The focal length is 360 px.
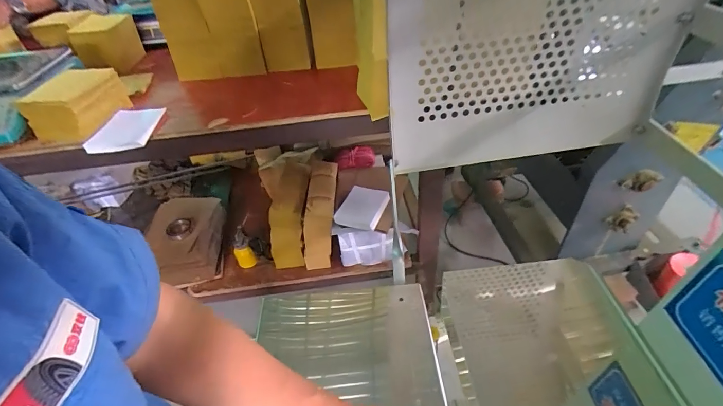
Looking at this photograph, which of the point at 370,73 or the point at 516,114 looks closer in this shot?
the point at 516,114

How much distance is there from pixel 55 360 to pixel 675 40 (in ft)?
2.760

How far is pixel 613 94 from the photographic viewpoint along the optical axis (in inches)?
25.60

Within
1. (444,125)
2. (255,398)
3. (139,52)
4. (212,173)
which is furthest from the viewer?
(212,173)

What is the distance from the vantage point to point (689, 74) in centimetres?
84.0

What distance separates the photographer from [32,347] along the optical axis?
175 mm

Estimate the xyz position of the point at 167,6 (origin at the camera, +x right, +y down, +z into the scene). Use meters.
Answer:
(-0.478, -0.483, 0.895)

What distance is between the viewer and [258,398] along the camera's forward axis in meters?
0.325

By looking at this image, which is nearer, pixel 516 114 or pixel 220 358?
pixel 220 358

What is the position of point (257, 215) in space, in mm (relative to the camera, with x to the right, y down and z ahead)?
(-358, 42, 1248)

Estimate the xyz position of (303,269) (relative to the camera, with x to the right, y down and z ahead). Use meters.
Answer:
(-0.176, 0.202, 1.104)

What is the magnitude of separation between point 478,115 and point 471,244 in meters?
1.208

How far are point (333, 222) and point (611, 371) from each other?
667 mm

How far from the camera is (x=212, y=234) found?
1073 mm

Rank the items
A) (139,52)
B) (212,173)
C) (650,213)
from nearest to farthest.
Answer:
1. (139,52)
2. (650,213)
3. (212,173)

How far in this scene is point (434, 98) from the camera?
62.1 cm

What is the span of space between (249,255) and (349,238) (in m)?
0.316

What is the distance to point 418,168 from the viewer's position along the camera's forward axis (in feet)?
2.231

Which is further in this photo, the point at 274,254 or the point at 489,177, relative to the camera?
the point at 489,177

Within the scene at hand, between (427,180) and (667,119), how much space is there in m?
0.618

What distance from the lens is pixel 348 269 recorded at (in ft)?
3.571

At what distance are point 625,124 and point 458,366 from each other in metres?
0.868

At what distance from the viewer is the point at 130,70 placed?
0.939m
